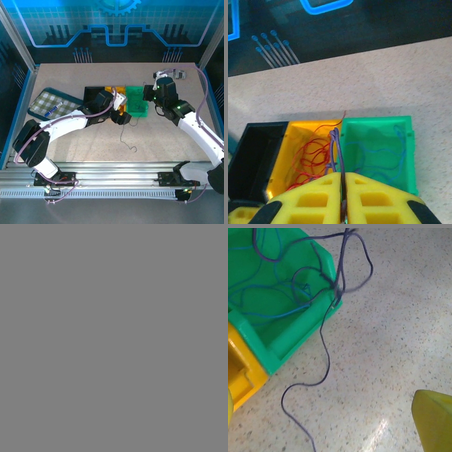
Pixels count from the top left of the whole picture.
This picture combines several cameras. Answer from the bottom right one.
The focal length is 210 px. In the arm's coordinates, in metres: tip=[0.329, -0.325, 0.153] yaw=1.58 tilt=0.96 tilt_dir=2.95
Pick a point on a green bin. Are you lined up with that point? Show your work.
Green bin: pixel (295, 335)
Spot straight below the gripper: (285, 415)
Gap right in the picture: about 0.000 m
Gap up in the picture: about 0.073 m
Picture right, in the arm's axes = (cos(yaw), sin(yaw)) = (cos(1.58), sin(1.58)) = (-0.009, 1.000)
Picture up, in the arm's axes = (-sin(yaw), cos(yaw)) = (-1.000, -0.009)
Move = gap right * picture right + gap up * picture up = 0.000 * (-0.009, 1.000) + 0.073 * (-1.000, -0.009) = (-0.073, -0.001) m
Target = tip + move = (0.329, -0.325) + (-0.073, -0.001) = (0.256, -0.326) m
Length of the move = sqrt((-0.073)^2 + (-0.001)^2) = 0.073 m
Lined up (within 0.02 m)? 0.073 >= 0.02, so no
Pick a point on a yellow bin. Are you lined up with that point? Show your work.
Yellow bin: pixel (239, 352)
Spot straight below the gripper: (285, 415)
Gap right in the picture: about -0.048 m
Gap up in the picture: about 0.042 m
Picture right, in the arm's axes = (cos(yaw), sin(yaw)) = (cos(1.58), sin(1.58)) = (-0.009, 1.000)
Picture up, in the arm's axes = (-sin(yaw), cos(yaw)) = (-1.000, -0.009)
Move = gap right * picture right + gap up * picture up = -0.048 * (-0.009, 1.000) + 0.042 * (-1.000, -0.009) = (-0.042, -0.048) m
Target = tip + move = (0.329, -0.325) + (-0.042, -0.048) = (0.287, -0.373) m
Length of the move = sqrt((-0.042)^2 + (-0.048)^2) = 0.064 m
Lined up (within 0.02 m)? 0.064 >= 0.02, so no
